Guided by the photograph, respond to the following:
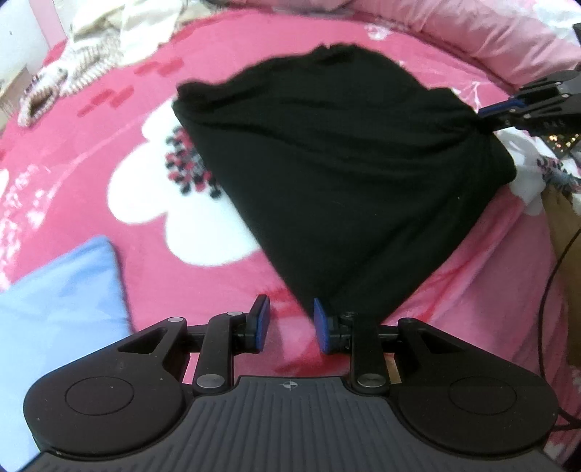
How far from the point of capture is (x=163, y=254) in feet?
0.646

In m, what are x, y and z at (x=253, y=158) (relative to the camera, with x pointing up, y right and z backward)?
(0.065, -0.030, -0.213)

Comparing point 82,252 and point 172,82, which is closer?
point 82,252

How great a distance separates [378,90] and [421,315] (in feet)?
0.689

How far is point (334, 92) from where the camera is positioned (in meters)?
0.234

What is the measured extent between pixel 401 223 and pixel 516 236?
135mm

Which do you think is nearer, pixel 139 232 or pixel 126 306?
pixel 126 306

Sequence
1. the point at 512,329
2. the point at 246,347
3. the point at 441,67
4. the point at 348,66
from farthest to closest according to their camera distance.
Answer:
the point at 441,67, the point at 348,66, the point at 512,329, the point at 246,347

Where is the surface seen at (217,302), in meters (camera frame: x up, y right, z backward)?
(-0.045, -0.050, -0.181)

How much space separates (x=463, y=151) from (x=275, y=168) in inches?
6.68

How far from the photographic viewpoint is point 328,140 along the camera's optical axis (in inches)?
8.30

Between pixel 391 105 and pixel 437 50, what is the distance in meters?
0.245

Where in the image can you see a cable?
(545,290)

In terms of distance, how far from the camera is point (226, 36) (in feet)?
1.201

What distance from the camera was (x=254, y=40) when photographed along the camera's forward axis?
34.5cm

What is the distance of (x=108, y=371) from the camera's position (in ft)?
0.184

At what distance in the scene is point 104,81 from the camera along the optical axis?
0.357 m

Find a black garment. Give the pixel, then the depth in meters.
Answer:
(327, 174), 0.201 meters

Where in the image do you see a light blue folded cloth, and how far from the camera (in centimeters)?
(62, 316), 15.0 centimeters

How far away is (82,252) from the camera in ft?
0.567

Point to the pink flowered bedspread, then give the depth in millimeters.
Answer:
(91,153), 258 millimeters
